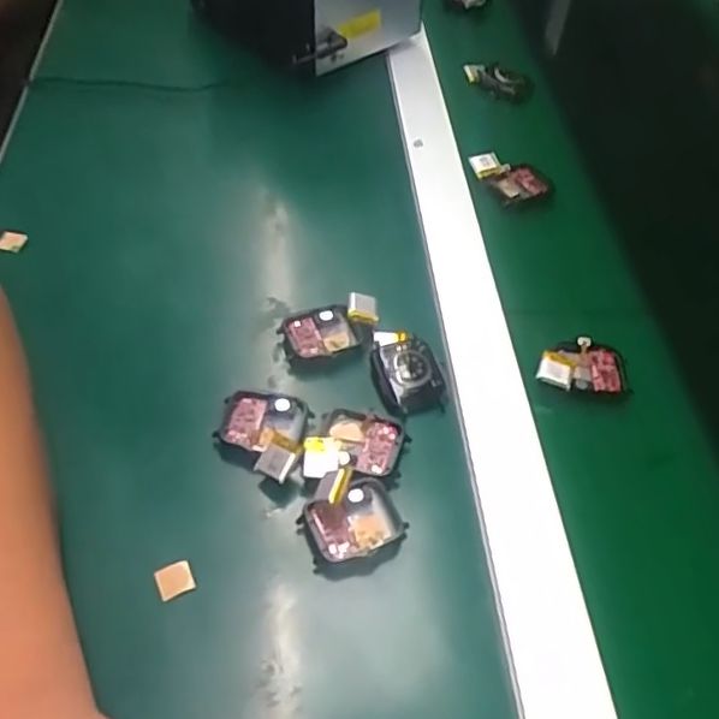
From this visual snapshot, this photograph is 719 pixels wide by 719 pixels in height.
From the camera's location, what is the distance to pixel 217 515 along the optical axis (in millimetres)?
362

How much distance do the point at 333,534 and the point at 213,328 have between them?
0.516ft

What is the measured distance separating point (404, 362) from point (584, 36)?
104.9cm

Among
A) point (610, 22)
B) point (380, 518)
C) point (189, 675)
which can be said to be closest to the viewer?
point (189, 675)

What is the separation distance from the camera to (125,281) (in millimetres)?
472

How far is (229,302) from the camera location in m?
0.454

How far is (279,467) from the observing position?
35.7 cm

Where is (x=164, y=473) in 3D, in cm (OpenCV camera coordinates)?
(-10.1, 5.9, 37.8)

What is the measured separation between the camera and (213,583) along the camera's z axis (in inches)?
13.31

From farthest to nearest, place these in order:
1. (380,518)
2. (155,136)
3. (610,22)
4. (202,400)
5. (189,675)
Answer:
1. (610,22)
2. (155,136)
3. (202,400)
4. (380,518)
5. (189,675)

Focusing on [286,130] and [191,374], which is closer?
[191,374]

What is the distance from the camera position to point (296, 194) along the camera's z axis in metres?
0.605

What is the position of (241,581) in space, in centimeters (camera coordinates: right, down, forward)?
(-5.5, 10.3, 33.9)

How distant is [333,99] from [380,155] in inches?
2.42

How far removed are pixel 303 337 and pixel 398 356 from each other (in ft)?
0.187

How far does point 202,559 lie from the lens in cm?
34.6

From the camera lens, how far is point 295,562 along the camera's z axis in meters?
0.347

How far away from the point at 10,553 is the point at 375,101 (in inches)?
16.95

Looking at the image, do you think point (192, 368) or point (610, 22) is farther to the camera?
point (610, 22)

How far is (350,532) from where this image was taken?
34.8cm

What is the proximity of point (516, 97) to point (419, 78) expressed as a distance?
3.72 inches

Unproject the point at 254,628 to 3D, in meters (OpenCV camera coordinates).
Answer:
(-0.047, 0.120, 0.326)
